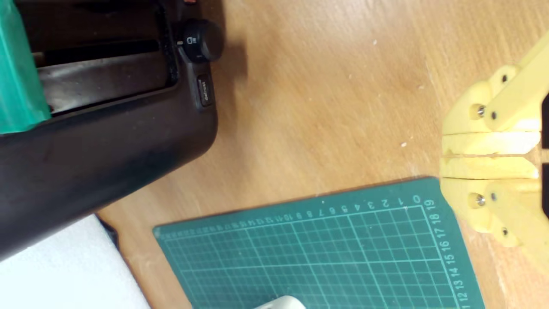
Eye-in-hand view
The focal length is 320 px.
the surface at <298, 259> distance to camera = 0.411 m
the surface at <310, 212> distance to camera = 0.375 m
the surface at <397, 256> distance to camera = 0.340 m
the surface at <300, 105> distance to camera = 0.336 m
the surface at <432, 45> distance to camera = 0.259 m
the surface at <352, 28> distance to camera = 0.285 m
